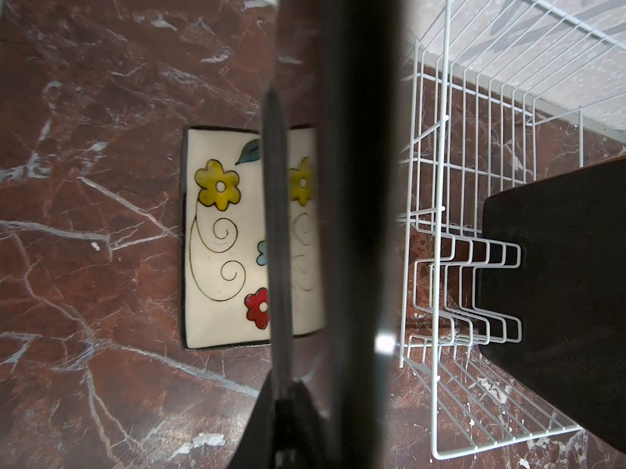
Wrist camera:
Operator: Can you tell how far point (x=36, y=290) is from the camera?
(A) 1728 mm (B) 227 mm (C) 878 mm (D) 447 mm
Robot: (B) 227 mm
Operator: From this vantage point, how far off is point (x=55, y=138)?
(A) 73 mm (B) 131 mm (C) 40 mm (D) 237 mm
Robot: (D) 237 mm
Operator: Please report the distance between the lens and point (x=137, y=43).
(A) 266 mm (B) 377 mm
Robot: (A) 266 mm
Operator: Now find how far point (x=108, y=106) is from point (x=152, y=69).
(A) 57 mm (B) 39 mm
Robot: (A) 57 mm
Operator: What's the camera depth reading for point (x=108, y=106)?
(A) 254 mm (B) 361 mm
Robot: (A) 254 mm
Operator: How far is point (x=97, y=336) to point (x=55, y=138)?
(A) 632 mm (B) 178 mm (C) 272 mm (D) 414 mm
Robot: (B) 178 mm
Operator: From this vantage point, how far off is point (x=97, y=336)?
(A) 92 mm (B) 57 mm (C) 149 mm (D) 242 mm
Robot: (D) 242 mm
